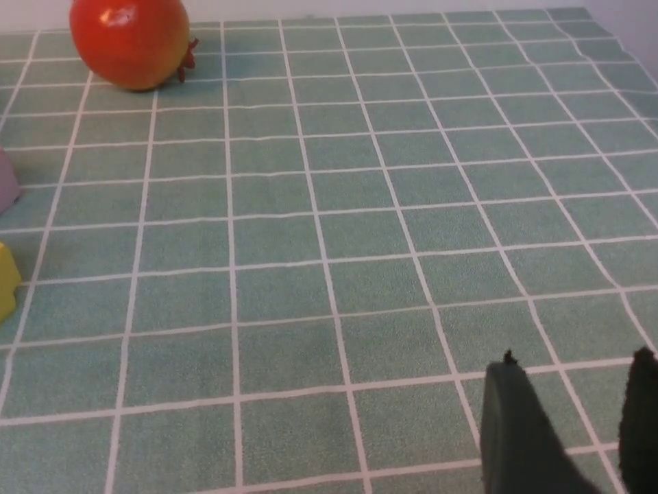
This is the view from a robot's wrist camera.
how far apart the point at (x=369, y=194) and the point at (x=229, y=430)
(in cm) Somewhere around 17.1 cm.
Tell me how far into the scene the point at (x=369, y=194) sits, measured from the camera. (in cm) Close to 37.0 cm.
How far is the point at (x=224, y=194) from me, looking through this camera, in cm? Estimated at 36.4 cm.
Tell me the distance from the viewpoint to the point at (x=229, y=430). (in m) Depth: 0.252 m.
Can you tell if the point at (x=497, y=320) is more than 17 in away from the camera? No
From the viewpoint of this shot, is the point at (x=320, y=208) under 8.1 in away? No
